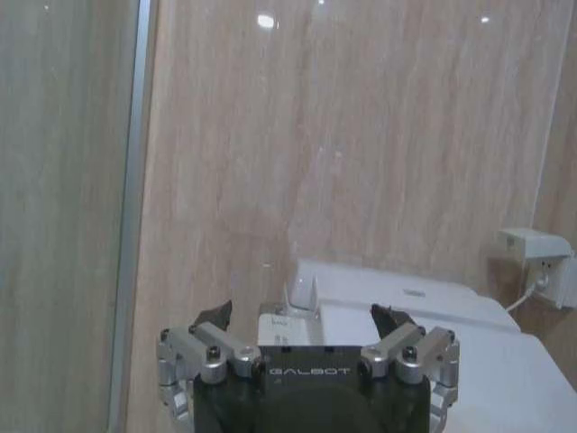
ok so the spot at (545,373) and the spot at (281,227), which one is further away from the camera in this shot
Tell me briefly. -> Farther: the spot at (281,227)
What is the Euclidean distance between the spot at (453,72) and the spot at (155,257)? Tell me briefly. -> 32.9 in or so.
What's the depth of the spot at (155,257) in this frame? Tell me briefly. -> That's 26.7 in.
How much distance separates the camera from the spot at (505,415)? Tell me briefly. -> It's roughly 14.4 in from the lens.
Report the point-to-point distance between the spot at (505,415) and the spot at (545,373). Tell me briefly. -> It comes to 4.8 in.
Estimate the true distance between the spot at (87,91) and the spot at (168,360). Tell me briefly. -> Roughly 26.9 in.
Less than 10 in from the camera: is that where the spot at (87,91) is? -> no
